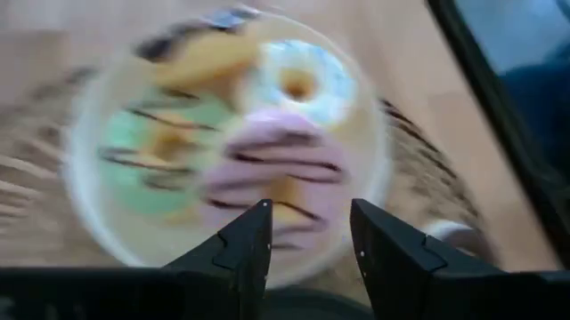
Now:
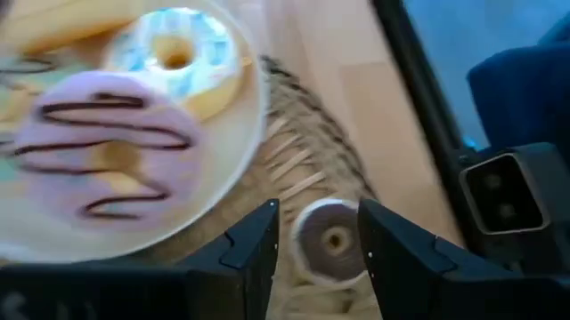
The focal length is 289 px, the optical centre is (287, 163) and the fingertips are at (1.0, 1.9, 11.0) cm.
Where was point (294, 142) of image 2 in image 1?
[400, 167]
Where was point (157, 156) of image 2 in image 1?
[317, 190]
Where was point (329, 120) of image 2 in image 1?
[428, 146]
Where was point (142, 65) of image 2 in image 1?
[276, 97]
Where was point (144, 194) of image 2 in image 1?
[303, 225]
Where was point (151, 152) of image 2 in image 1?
[313, 185]
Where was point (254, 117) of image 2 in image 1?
[375, 147]
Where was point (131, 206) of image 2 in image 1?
[295, 237]
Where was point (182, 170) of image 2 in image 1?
[335, 201]
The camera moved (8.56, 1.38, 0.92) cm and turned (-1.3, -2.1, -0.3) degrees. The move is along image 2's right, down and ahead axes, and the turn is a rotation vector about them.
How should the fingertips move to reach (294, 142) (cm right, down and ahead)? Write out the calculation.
In image 1: (400, 167)
Lens distortion: small
Without the rotation = (400, 167) rotated by (1.3, 2.1, 0.3) degrees = (412, 161)
Shift in x = 412 − 294 = 118 px
Pixels from centre = 412 − 287 = 125 px
Depth = (focal length × move right − pixels from centre × move ahead) ÷ shift = (289 × 8.56 − 125 × 0.92) ÷ 118 = (2473.84 − 115) ÷ 118 = 2358.84 ÷ 118 = 20.0 cm
Right of the camera = (x − centre x) × depth ÷ focal length = (294 − 287) × 20.0 ÷ 289 = 0.5 cm
Down from the camera = (y − centre y) × depth ÷ focal length = (142 − 163) × 20.0 ÷ 289 = -1.5 cm
Offset = (right, down, depth) − fingertips = (0.5, -1.5, 20.0) − (1.0, 1.9, 11.0) = (-0.5, -3.4, 9.0) cm
Between the fingers? no
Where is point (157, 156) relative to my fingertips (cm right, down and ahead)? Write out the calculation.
In image 1: (317, 190)
Lens distortion: small
Without the rotation = (317, 190) rotated by (1.3, 2.1, 0.3) degrees = (328, 184)
Shift in x = 328 − 157 = 171 px
Pixels from centre = 328 − 287 = 41 px
Depth = (focal length × move right − pixels from centre × move ahead) ÷ shift = (289 × 8.56 − 41 × 0.92) ÷ 171 = (2473.84 − 37.72) ÷ 171 = 2436.12 ÷ 171 = 14.2 cm
Right of the camera = (x − centre x) × depth ÷ focal length = (157 − 287) × 14.2 ÷ 289 = -6.4 cm
Down from the camera = (y − centre y) × depth ÷ focal length = (156 − 163) × 14.2 ÷ 289 = -0.3 cm
Offset = (right, down, depth) − fingertips = (-6.4, -0.3, 14.2) − (1.0, 1.9, 11.0) = (-7.4, -2.2, 3.2) cm
Between the fingers? no
